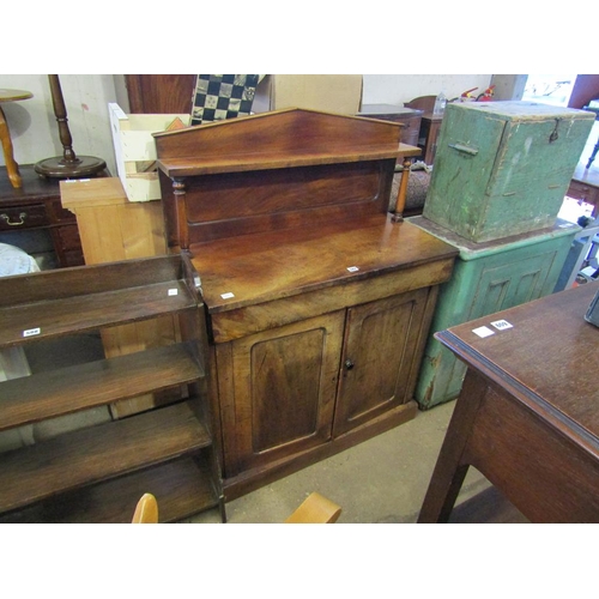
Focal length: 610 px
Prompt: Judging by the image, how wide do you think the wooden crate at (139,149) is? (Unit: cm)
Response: 31 cm

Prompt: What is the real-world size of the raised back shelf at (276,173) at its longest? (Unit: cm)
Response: 95 cm

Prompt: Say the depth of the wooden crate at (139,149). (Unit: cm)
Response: 211 cm

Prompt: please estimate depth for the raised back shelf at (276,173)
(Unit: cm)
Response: 224 cm

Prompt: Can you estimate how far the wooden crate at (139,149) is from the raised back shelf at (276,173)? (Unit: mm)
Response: 490 mm

